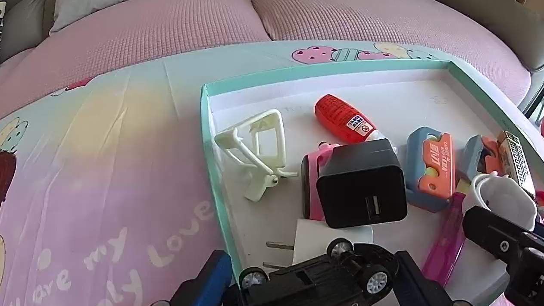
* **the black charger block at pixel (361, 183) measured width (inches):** 1.7
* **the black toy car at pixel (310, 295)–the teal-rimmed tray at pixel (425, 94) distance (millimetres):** 262
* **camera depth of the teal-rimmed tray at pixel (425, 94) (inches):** 10.5
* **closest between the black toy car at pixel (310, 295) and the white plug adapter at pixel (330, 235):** black toy car
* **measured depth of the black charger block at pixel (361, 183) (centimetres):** 12.4
